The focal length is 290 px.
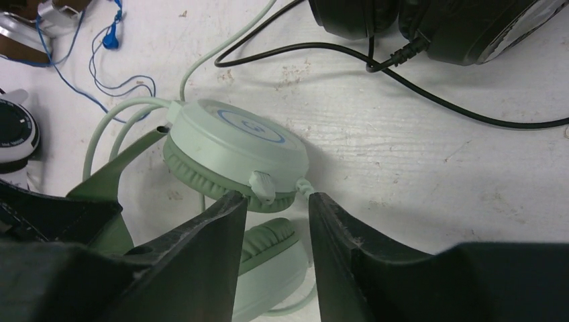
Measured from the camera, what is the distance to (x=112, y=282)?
0.123 ft

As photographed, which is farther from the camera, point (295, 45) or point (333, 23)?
point (295, 45)

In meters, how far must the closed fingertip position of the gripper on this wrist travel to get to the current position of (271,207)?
0.04

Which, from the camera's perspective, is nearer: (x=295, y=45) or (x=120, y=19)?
(x=295, y=45)

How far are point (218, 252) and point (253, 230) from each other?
0.10 m

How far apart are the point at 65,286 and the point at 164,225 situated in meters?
0.30

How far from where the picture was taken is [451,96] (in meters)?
0.20

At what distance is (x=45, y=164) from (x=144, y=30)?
25.2 cm

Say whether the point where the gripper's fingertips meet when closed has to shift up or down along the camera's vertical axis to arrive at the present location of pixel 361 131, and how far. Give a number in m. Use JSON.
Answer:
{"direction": "up", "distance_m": 0.040}

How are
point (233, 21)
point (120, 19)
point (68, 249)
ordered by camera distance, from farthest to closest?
point (120, 19), point (233, 21), point (68, 249)

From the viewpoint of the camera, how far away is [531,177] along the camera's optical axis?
7.10 inches

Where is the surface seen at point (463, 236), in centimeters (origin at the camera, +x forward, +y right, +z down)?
(19.5, 12.2, 5.1)

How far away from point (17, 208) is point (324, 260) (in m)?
0.25

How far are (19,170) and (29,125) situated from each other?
0.06 m

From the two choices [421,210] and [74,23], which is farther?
[74,23]

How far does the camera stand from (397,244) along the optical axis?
79mm

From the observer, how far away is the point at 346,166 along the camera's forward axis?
23.0 cm

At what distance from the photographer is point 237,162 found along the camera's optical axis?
173 millimetres

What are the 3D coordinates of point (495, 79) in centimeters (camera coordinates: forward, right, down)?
(19.0, 14.1, -5.3)

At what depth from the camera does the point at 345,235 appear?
8.6 cm

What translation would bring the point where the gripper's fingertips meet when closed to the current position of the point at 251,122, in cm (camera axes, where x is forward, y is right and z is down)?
(6.5, -2.0, -4.6)

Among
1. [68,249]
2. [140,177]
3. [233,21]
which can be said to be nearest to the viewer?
[68,249]

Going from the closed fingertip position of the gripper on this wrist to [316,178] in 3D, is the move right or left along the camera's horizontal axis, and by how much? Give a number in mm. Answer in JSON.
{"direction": "right", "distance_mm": 31}

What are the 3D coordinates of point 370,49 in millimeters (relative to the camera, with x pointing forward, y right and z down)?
(210, 63, -80)

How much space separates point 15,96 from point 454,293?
0.54 metres

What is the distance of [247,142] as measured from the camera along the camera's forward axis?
0.18 meters

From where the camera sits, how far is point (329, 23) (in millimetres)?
182
